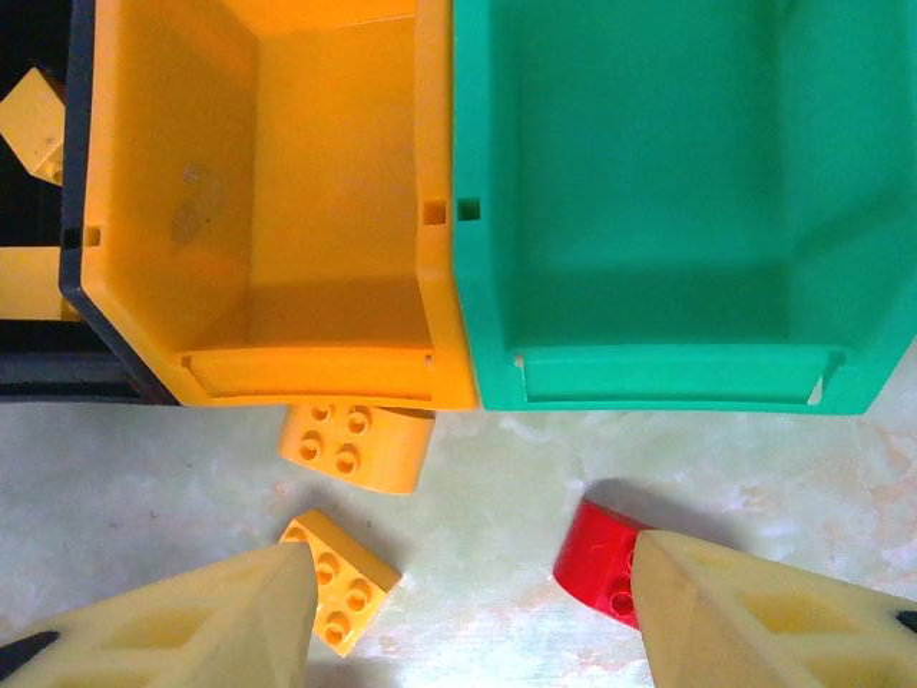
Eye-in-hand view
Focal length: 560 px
remaining TCP advance to the yellow lego @ (33, 108)?
(a) 12.2 cm (b) 19.6 cm
b

Do you need to move left to be aligned with the yellow lego @ (33, 108)?
(a) Yes (b) No
a

In the end effector's frame, what's the up/down move from the current aim to the yellow lego @ (33, 108)?
(a) 6.5 cm up (b) 6.5 cm down
a

